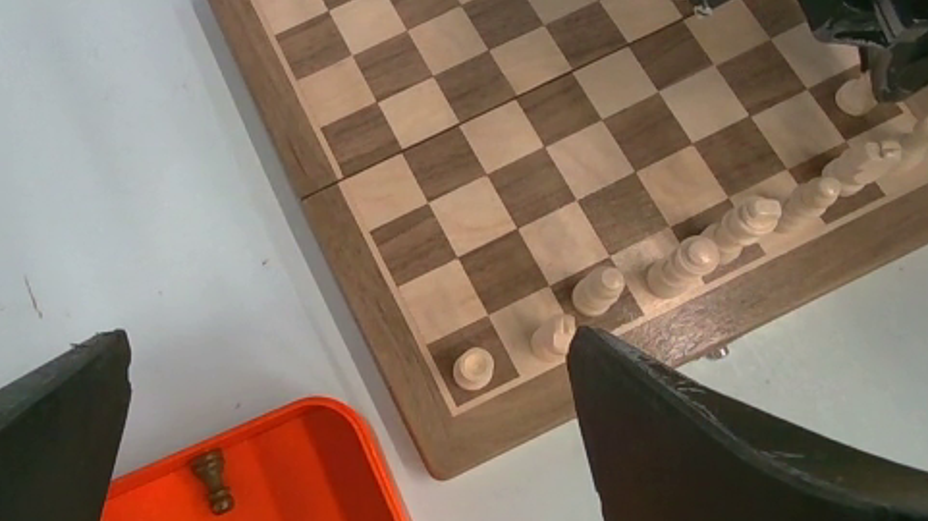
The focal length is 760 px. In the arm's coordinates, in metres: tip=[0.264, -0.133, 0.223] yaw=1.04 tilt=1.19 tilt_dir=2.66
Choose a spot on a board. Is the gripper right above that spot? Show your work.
Board: at (502, 118)
Where the gripper would land: (405, 416)
Offset right in the image ≈ 0.049 m
Offset up in the image ≈ 0.139 m
Image right, in the arm's axes = (cos(yaw), sin(yaw)) = (cos(1.04), sin(1.04)) = (0.506, 0.862)
Image up, in the arm's axes = (-sin(yaw), cos(yaw)) = (-0.862, 0.506)
Move = offset right × image right + offset up × image up = 0.049 × (0.506, 0.862) + 0.139 × (-0.862, 0.506) = (-0.095, 0.113) m
Goal = tip + move = (0.264, -0.133) + (-0.095, 0.113) = (0.169, -0.020) m
Distance to move = √((-0.095)² + 0.113²) = 0.148 m
Lined up (within 0.02 m)? 0.148 ≥ 0.02, so no
